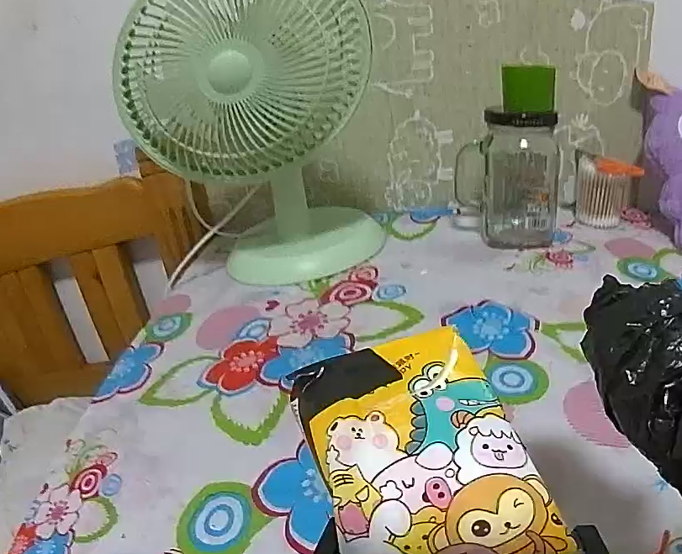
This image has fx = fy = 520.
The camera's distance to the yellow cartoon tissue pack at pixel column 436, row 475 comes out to 0.10 metres.
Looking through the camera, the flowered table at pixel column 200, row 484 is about 0.28 metres away.
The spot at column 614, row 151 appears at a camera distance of 0.58 metres.
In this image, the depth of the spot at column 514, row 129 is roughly 0.46 metres.
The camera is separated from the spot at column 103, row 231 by 0.67 metres.
